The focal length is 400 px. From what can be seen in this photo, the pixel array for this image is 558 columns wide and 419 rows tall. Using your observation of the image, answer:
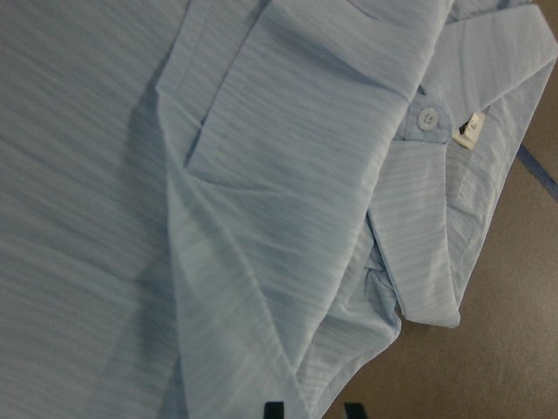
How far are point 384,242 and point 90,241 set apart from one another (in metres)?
0.139

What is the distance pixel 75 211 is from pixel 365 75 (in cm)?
13.4

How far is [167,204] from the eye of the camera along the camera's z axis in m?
0.159

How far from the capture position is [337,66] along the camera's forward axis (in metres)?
0.183

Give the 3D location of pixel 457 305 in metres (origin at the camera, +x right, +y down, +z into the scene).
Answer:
(0.102, 0.056, 0.232)

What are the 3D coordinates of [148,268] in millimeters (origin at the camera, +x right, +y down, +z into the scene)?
(-51, 23, 157)

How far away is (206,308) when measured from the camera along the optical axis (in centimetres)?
16.6

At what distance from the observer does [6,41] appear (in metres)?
0.130

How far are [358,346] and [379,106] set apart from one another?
0.396ft

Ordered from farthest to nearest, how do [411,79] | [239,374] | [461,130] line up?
1. [461,130]
2. [411,79]
3. [239,374]

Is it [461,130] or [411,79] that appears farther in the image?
[461,130]

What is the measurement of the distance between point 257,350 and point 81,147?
10.7 cm

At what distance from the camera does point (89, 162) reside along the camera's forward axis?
145 millimetres

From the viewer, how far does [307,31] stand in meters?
0.178

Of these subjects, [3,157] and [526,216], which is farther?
[526,216]

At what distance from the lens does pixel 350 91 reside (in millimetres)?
184

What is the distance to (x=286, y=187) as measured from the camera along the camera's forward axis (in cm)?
17.8

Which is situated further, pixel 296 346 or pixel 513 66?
pixel 513 66

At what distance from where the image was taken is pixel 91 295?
14.8 cm

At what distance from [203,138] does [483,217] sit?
0.596 feet

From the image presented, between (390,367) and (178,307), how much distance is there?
0.130m

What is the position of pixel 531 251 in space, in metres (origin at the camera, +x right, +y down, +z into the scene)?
(0.178, 0.031, 0.285)

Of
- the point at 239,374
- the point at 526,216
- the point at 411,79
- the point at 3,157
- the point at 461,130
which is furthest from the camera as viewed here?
the point at 526,216
